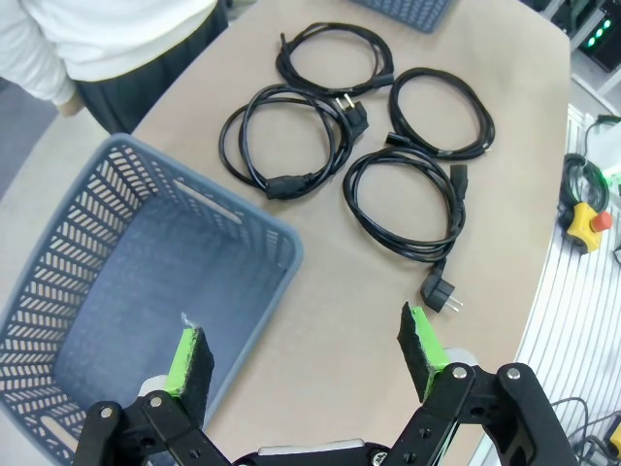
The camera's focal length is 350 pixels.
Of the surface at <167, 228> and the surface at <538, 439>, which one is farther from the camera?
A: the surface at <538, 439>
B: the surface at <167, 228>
B
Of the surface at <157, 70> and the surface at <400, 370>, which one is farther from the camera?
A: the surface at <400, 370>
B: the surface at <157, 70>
B
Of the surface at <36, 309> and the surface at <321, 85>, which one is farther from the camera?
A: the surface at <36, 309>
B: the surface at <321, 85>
B
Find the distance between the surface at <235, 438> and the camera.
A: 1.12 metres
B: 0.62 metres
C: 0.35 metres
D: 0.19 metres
C
